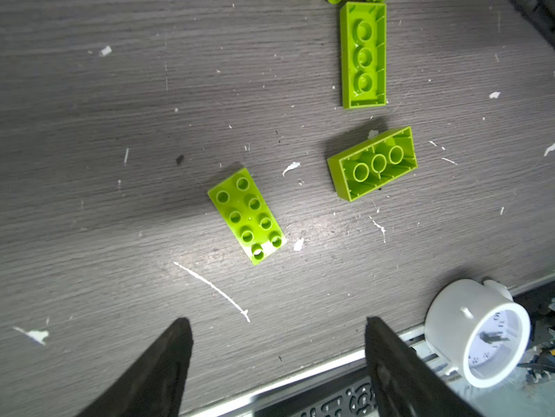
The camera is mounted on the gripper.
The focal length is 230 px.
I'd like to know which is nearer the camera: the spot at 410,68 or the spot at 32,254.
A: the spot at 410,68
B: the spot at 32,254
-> B
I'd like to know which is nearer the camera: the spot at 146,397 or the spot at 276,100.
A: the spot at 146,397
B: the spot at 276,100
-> A
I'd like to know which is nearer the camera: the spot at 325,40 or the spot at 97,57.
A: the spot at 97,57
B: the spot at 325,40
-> A
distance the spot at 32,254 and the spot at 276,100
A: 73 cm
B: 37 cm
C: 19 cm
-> C
